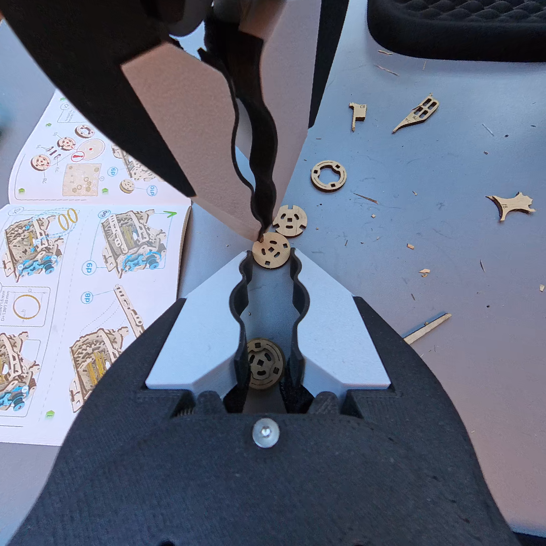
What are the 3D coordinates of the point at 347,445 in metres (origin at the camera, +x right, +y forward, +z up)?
(0.016, 0.048, -0.036)

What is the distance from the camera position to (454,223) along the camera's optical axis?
15.6cm

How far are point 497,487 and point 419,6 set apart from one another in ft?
1.096

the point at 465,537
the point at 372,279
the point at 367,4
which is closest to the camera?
the point at 465,537

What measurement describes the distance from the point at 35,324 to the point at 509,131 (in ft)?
1.185

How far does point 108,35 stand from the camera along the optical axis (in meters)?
0.048

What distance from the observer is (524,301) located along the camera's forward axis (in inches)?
5.48

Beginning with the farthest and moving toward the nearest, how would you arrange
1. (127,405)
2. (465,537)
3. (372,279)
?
1. (372,279)
2. (127,405)
3. (465,537)

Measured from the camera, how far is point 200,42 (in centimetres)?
21.4

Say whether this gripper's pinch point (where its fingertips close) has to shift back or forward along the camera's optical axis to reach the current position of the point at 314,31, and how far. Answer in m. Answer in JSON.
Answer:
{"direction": "back", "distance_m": 0.079}

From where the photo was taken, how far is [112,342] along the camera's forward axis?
142 mm

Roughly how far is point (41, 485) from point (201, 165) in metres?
0.187

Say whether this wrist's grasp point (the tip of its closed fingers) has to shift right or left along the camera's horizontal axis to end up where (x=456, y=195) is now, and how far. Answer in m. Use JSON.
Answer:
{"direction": "right", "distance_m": 0.130}

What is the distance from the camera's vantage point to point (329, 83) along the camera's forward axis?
196 millimetres

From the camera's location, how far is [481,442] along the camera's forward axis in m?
0.120

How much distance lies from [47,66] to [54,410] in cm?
17.0

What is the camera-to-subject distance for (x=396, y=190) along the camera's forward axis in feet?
0.541

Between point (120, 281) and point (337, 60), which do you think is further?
point (337, 60)

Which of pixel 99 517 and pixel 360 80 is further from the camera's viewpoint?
pixel 360 80

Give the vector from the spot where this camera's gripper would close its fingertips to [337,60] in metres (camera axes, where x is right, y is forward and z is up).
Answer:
(0.058, 0.050, 0.173)

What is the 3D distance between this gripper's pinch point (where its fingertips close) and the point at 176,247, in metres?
0.064

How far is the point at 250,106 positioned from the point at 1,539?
242 mm

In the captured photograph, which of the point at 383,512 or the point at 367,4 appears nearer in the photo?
the point at 383,512

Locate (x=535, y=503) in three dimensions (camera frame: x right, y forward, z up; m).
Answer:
(0.129, 0.112, -0.113)

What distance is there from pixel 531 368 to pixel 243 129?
8.00 inches

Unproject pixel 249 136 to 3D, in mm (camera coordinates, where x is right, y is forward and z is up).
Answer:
(-11, 111, 66)

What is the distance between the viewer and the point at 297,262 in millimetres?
120
